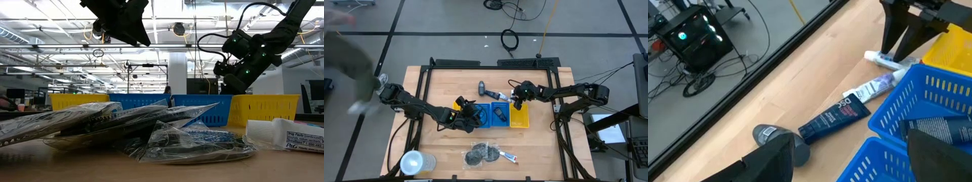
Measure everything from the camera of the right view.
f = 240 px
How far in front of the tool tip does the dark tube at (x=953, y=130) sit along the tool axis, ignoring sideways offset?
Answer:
Around 5.6 in forward.
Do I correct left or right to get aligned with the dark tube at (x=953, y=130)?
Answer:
Right for the dark tube at (x=953, y=130).
